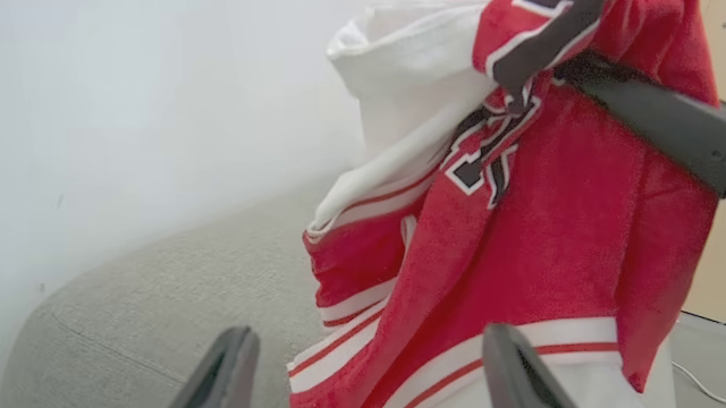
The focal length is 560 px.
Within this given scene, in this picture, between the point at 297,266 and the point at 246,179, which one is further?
the point at 246,179

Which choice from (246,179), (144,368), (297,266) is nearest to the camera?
(144,368)

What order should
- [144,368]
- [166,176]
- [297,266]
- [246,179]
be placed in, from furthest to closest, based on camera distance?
[246,179]
[166,176]
[297,266]
[144,368]

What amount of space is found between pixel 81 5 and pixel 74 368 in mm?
366

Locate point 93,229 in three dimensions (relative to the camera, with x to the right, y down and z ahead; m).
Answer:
(-0.315, 0.030, 0.649)

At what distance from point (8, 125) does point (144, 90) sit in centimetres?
17.5

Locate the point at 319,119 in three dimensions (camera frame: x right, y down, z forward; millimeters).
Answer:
(-80, -154, 1076)

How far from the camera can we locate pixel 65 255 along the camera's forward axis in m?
0.62

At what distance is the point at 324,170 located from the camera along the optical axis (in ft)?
3.76

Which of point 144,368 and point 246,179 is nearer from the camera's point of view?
point 144,368

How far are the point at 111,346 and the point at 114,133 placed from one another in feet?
1.02

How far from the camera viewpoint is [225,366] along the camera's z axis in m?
0.09

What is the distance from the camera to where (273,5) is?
868mm

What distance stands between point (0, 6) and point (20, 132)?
0.363ft

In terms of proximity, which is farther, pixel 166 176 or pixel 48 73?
pixel 166 176

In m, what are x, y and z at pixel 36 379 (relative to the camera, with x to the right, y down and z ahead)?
(-0.265, 0.140, 0.426)

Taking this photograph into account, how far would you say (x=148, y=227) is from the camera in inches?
28.70

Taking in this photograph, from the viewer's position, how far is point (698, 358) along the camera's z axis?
4.240 ft

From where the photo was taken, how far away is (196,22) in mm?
731

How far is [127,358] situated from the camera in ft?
1.35

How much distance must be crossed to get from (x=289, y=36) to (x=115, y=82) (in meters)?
0.35

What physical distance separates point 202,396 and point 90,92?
1.975 ft

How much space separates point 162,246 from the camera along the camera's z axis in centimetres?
56.5
